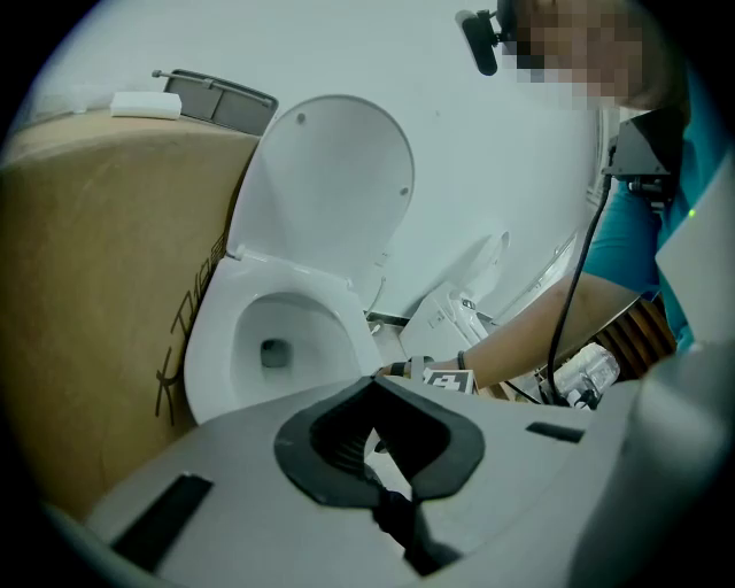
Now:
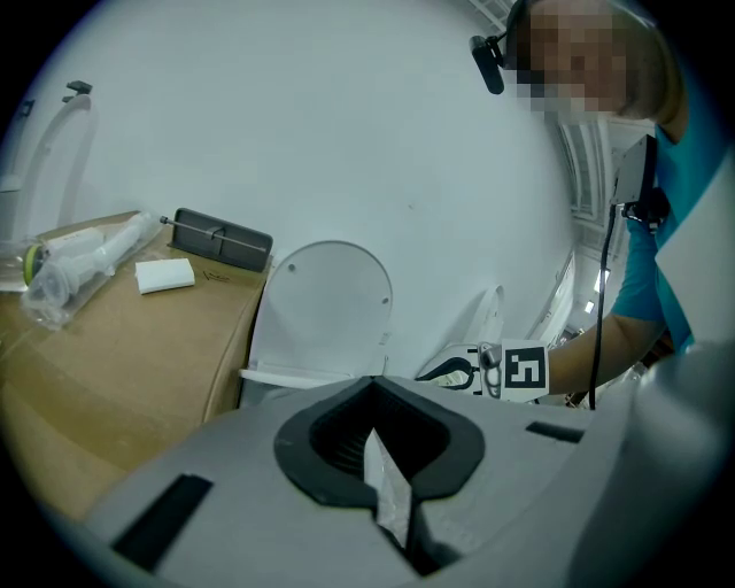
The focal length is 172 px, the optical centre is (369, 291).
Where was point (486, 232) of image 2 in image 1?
[505, 171]
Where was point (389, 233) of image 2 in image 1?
[409, 136]
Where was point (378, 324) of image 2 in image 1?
[389, 220]
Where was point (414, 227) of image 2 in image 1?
[435, 138]
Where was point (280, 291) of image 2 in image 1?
[280, 147]
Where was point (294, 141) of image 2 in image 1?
[319, 24]
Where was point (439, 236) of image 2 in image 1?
[459, 156]
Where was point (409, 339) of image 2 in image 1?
[408, 267]
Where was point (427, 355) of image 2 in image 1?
[422, 290]
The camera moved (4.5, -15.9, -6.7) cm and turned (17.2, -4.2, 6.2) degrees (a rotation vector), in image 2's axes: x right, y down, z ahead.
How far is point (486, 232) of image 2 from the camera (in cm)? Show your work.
In image 1: (505, 171)
Lens distortion: too large to triangulate
Estimated depth ~ 86.0 cm
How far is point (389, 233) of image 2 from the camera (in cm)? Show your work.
In image 1: (409, 136)
Lens distortion: too large to triangulate
Estimated depth ~ 67.4 cm
